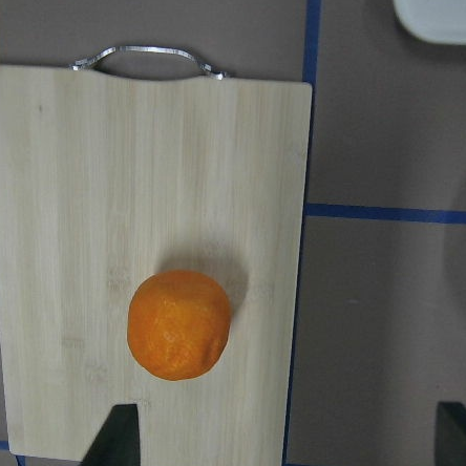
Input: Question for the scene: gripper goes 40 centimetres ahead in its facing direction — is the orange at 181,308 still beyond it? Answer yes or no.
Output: No
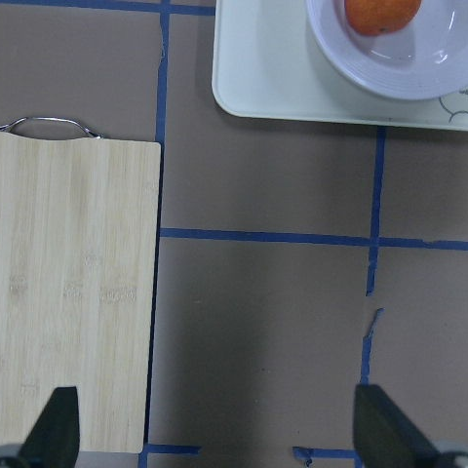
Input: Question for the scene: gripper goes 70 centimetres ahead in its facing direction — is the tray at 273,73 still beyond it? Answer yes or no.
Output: No
